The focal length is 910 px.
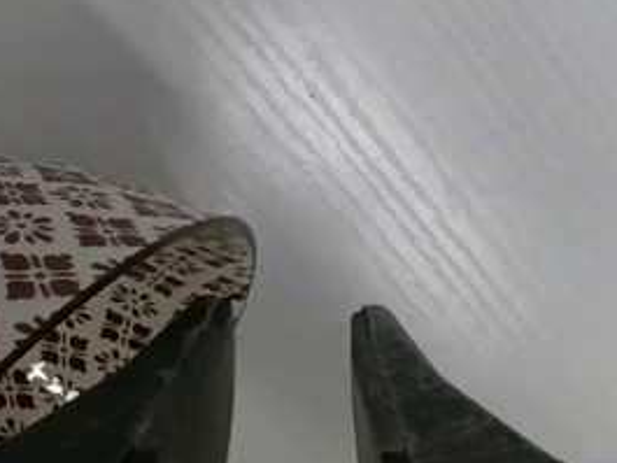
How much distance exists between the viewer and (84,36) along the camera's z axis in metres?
0.175

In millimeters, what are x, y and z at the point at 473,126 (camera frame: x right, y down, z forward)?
(38, -24, 209)

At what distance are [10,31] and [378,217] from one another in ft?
0.293

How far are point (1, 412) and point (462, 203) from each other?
12.4 centimetres

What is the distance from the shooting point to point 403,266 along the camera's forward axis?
218 millimetres

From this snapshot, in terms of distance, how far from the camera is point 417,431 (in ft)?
0.296

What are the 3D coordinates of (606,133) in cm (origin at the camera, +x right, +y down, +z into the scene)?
(7.3, -2.4, 22.1)

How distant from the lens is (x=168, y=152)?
190mm

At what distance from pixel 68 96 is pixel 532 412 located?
5.93 inches

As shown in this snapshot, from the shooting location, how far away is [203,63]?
0.606ft

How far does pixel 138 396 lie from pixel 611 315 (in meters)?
0.175

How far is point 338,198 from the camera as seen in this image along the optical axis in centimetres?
20.6

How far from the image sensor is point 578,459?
0.263m

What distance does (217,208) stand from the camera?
0.649 feet

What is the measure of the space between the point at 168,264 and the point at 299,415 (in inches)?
3.25

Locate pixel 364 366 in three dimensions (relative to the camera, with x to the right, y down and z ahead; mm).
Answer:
(7, 17, 113)

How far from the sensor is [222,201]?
198 mm
